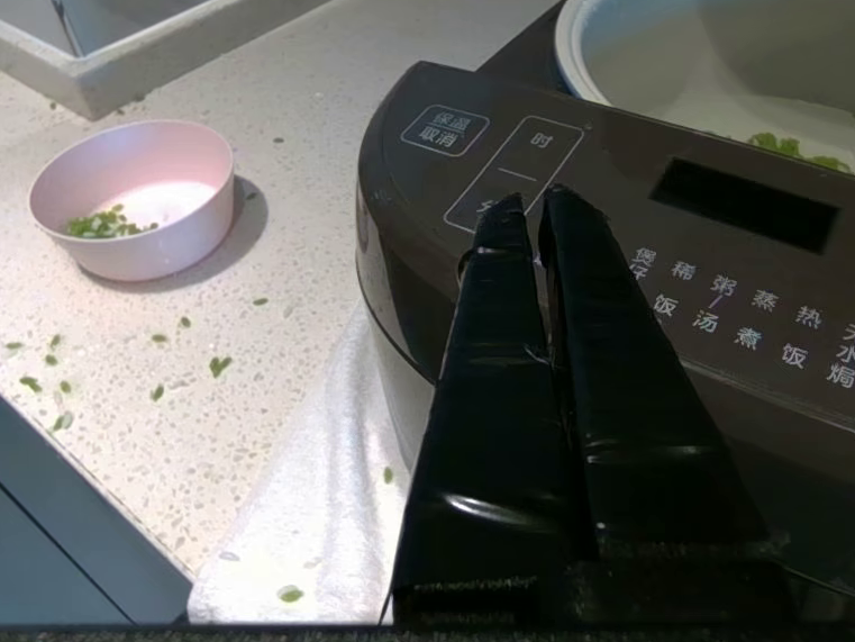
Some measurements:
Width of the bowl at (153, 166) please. 11.9 centimeters.
